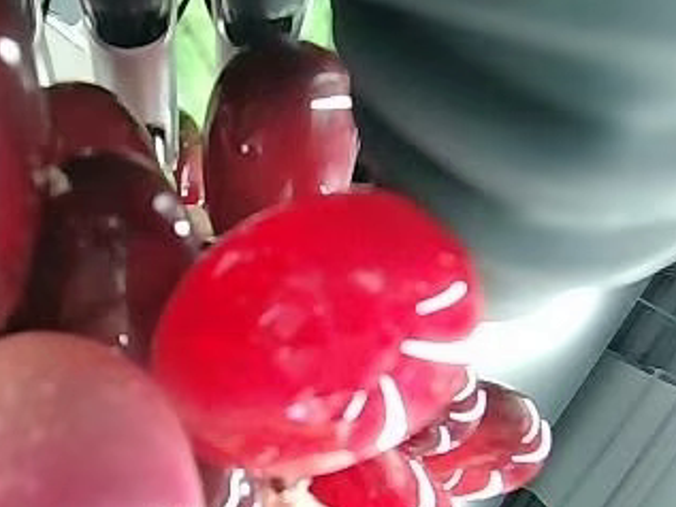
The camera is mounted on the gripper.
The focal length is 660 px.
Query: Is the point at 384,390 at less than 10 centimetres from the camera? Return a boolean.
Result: true
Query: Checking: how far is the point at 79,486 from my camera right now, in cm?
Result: 5.6 centimetres
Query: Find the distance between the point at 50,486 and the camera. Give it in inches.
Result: 2.2 inches
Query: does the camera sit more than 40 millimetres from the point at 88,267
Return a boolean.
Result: true
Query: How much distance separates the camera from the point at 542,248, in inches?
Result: 3.0 inches
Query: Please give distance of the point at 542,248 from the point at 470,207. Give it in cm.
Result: 0.9 centimetres
